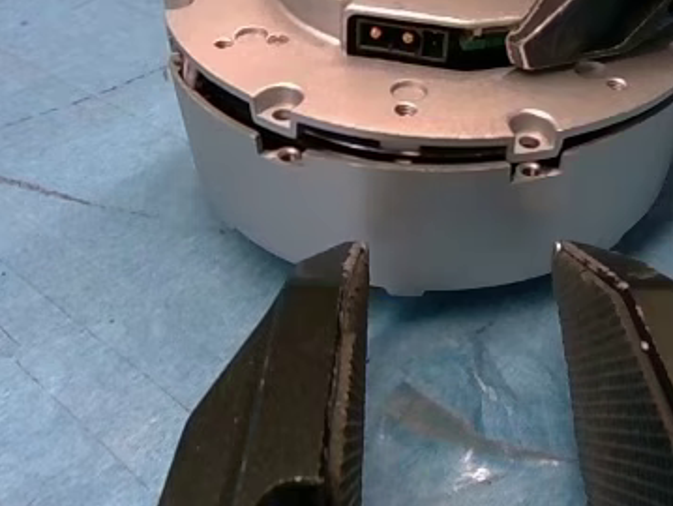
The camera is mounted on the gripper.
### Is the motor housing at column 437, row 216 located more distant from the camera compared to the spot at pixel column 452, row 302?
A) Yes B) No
B

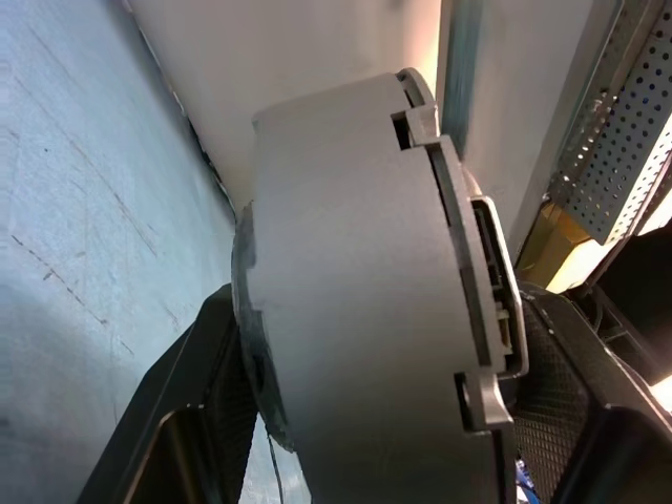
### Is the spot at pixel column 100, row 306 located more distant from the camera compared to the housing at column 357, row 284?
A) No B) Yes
B

